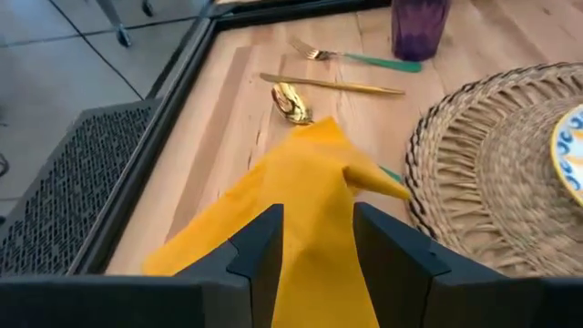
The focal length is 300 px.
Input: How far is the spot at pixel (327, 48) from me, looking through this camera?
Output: 47.6 centimeters.
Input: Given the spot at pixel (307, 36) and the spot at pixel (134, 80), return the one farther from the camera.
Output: The spot at pixel (134, 80).
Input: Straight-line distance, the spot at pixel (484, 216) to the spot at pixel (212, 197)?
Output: 26.0 centimeters.
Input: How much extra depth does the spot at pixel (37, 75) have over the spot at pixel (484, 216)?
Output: 206.6 centimeters.
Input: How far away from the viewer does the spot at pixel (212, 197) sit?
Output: 31.9 centimeters.
